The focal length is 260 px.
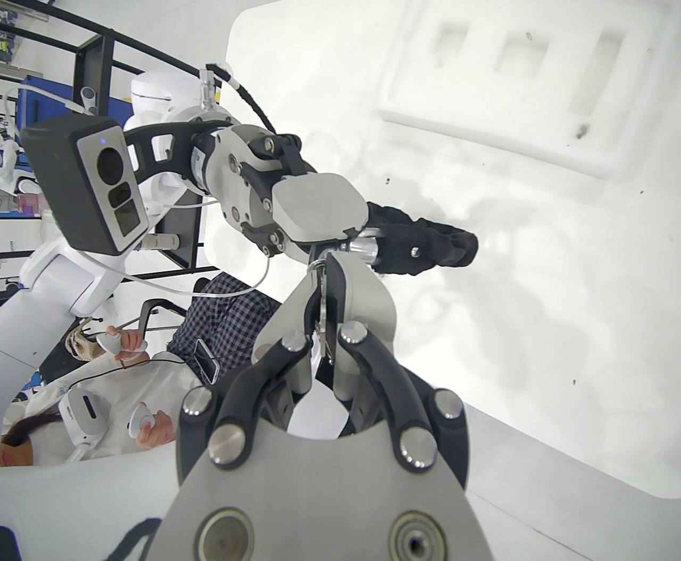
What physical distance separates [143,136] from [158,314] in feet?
7.623

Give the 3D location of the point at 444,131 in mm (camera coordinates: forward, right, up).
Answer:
(348, 156, 197)

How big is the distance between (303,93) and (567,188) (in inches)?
17.98

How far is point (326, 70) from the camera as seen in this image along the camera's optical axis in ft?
1.448

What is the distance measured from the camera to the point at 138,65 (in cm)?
186.4

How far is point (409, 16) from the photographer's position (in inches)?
13.08

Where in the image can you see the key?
[321, 311]

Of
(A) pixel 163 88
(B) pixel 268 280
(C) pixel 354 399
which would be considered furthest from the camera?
(B) pixel 268 280

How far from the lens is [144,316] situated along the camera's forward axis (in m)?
0.948

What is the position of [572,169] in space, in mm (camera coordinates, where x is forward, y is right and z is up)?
(287, 290, 124)

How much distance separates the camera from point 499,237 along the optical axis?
342 millimetres

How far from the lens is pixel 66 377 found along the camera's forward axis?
0.679 meters

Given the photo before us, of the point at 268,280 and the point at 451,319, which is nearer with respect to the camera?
the point at 451,319

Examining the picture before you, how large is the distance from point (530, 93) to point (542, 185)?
11.1 cm

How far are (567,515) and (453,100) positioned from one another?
1391 mm

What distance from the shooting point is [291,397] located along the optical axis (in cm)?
8.6

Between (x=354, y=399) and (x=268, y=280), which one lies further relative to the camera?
(x=268, y=280)

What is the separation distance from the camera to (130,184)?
14.6cm
